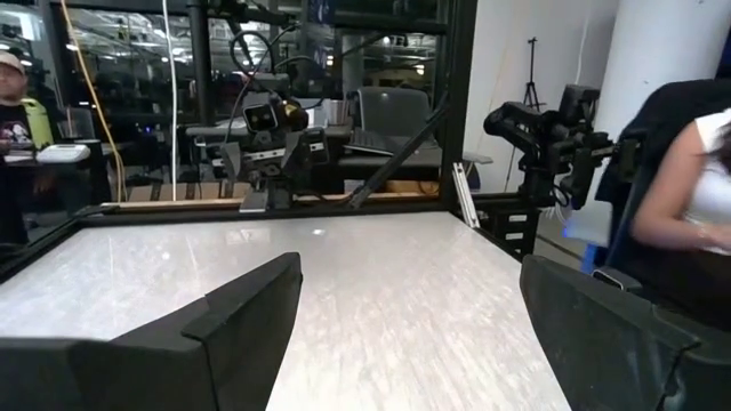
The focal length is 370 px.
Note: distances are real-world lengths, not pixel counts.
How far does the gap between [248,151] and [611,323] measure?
1.776ft

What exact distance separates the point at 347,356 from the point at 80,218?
57.6 centimetres

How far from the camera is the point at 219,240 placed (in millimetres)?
592

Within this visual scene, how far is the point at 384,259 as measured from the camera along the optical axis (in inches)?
21.22

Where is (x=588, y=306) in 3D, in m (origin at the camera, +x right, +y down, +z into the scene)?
(0.046, 0.020, 0.076)

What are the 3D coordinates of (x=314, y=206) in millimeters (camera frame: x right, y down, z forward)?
(-109, -6, 746)

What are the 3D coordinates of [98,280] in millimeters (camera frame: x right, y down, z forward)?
(-343, 90, 465)

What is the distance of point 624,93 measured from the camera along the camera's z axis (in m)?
1.690

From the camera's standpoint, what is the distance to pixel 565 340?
8.5cm

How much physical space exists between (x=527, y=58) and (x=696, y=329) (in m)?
2.645

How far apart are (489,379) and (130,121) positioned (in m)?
2.797

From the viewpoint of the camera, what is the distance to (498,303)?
1.436 ft

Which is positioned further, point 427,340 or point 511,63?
point 511,63

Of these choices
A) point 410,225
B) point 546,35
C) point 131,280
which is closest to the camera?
point 131,280

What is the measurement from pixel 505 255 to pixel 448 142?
0.282 meters

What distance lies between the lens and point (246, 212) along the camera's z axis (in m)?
0.689

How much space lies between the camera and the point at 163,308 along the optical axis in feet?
1.351

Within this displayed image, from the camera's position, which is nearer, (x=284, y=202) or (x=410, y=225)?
(x=410, y=225)

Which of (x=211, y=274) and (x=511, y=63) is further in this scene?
(x=511, y=63)

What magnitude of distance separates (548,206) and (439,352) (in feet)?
1.883

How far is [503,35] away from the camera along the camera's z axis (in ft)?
7.484

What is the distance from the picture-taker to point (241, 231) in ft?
2.067

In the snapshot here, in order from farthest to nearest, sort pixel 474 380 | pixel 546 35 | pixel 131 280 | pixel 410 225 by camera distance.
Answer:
pixel 546 35, pixel 410 225, pixel 131 280, pixel 474 380
